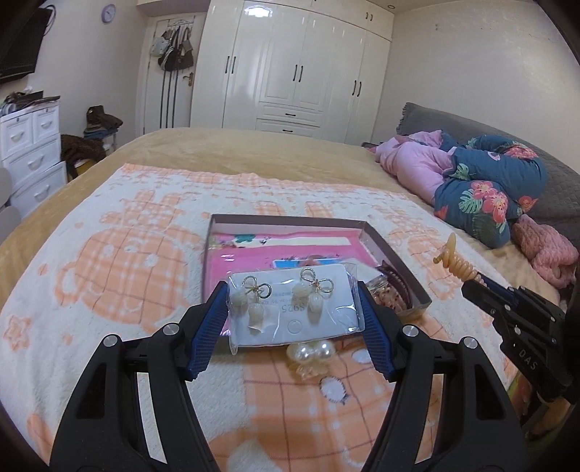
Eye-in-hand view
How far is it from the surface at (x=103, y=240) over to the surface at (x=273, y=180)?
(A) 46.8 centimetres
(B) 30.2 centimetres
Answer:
(A)
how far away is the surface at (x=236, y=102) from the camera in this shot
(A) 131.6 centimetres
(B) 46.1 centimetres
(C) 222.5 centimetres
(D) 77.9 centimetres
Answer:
(C)
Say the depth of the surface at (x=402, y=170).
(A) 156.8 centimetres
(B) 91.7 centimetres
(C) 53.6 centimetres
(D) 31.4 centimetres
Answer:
(B)
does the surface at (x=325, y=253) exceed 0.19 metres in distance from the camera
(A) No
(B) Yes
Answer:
(B)
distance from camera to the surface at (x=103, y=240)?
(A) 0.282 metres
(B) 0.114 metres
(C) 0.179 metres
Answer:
(A)
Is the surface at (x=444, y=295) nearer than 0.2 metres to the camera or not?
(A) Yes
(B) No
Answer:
(B)
